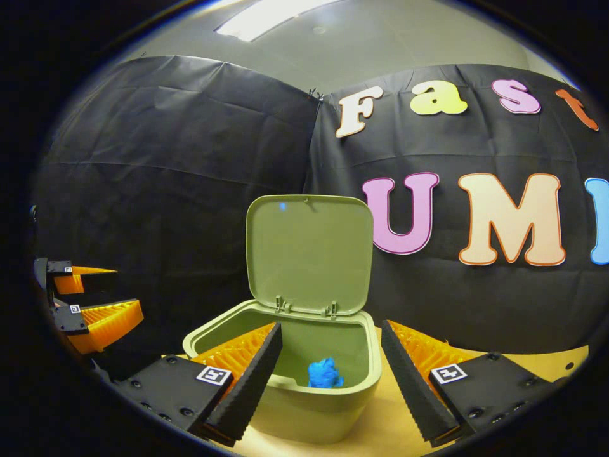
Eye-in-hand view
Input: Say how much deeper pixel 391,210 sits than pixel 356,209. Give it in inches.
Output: Approx. 16.6 inches.
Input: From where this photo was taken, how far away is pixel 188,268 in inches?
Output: Approx. 30.2 inches.
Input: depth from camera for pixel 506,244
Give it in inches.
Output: Approx. 14.3 inches.
